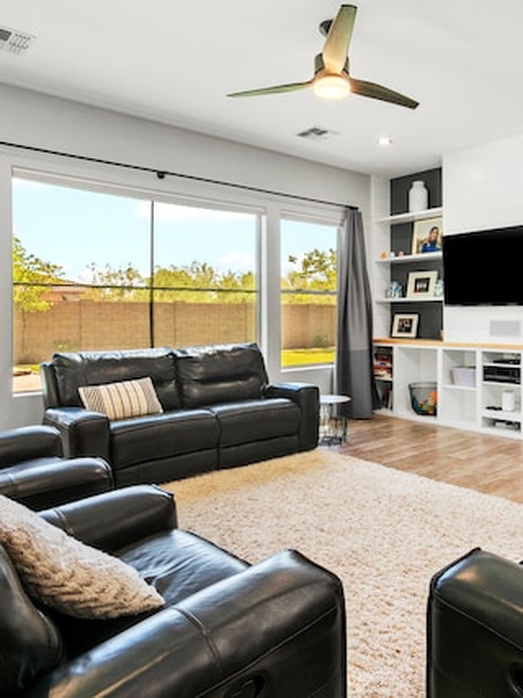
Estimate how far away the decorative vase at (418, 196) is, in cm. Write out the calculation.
Edge pixels: (418, 180), (418, 212)
True span ~ 36.8 cm
Apparent span = 212 - 180 = 32 px
Focal length ~ 560 px
Depth = focal length * true span / apparent span = 560 * 36.8 / 32 = 644.0 cm
